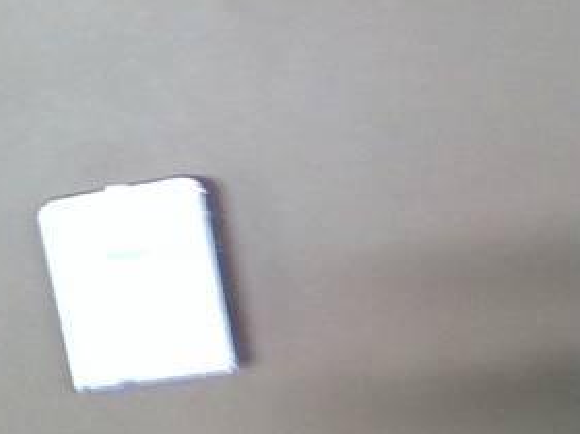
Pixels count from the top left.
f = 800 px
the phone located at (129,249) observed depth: 36.2 cm
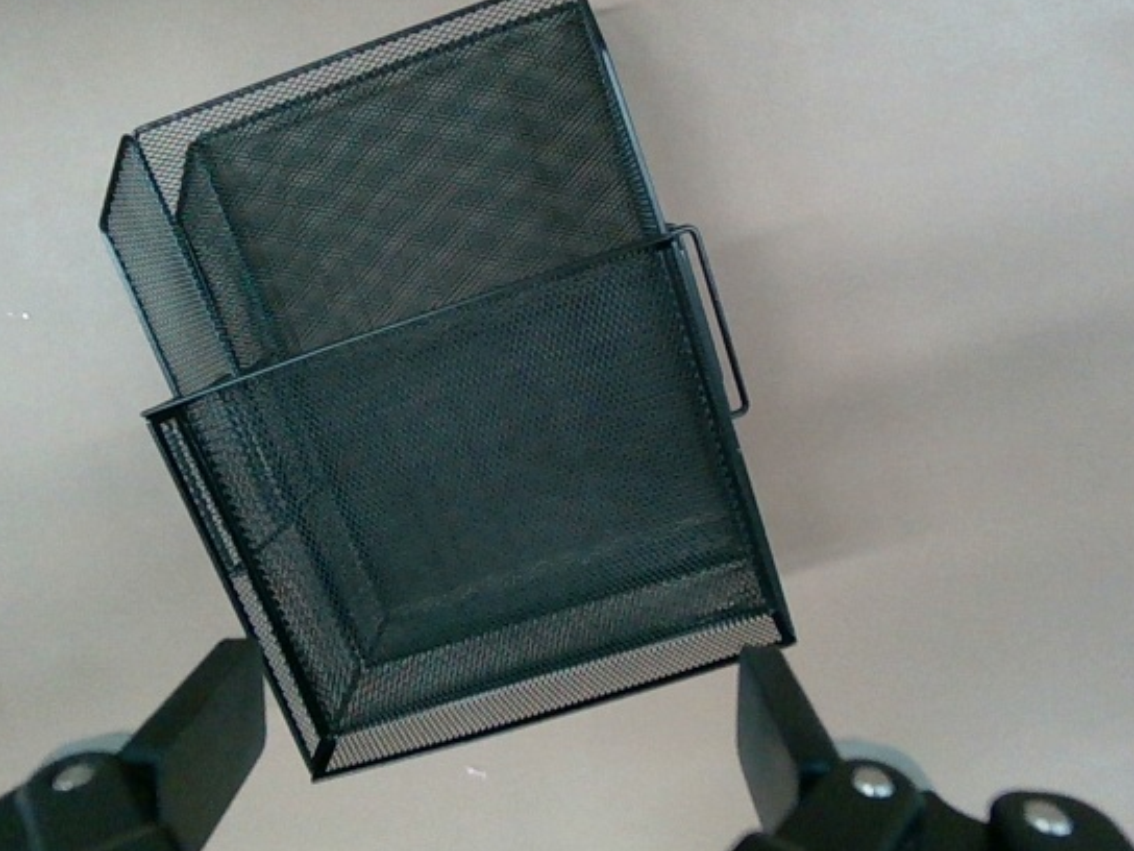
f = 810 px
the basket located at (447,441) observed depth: 50.4 cm
